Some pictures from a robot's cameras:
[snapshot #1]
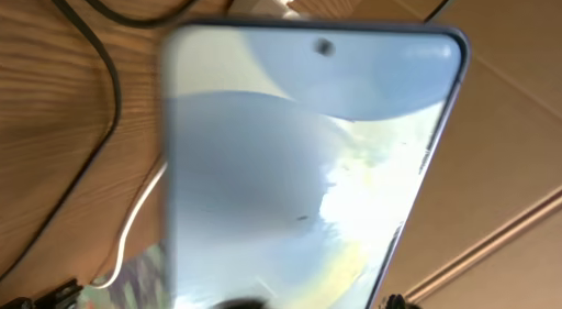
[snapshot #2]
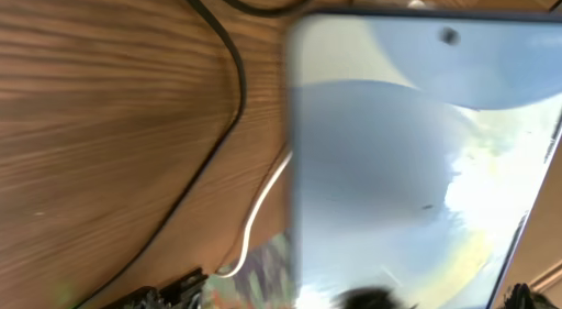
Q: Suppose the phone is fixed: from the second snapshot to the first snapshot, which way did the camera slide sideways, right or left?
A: right
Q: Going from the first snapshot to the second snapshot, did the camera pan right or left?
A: left
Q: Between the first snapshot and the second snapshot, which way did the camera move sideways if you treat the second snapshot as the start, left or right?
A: right
